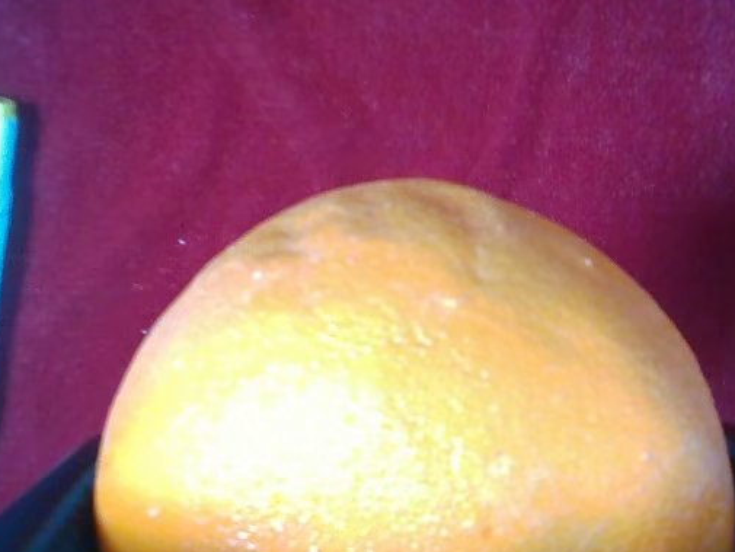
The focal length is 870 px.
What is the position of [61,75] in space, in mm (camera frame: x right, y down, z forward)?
(-98, -64, 283)

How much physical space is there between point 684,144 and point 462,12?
0.083m

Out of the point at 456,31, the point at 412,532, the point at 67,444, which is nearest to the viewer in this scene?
the point at 412,532

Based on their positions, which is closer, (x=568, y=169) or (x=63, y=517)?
(x=63, y=517)

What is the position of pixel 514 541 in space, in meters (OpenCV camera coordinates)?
(0.014, 0.025, 0.083)

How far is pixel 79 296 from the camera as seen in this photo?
30.5 cm

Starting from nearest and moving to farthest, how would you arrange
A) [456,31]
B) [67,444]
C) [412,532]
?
[412,532] → [456,31] → [67,444]

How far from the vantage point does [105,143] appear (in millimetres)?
289

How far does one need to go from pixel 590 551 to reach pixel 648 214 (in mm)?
220

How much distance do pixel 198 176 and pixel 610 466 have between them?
0.741 feet

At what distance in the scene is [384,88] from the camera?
11.03 inches

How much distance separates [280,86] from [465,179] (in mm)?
67

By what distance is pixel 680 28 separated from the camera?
27.1cm

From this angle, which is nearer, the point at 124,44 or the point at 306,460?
the point at 306,460

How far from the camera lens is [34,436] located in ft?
1.057

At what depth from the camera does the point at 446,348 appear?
0.285 feet

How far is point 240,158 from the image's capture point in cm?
28.9

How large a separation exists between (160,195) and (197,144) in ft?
0.071

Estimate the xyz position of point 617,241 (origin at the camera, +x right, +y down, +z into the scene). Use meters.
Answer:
(0.083, -0.012, 0.291)

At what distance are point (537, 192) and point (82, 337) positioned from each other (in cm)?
16.5

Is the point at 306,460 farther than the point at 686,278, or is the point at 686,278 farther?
the point at 686,278

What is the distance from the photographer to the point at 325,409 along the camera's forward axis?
0.085 m

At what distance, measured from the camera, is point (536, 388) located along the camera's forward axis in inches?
3.40
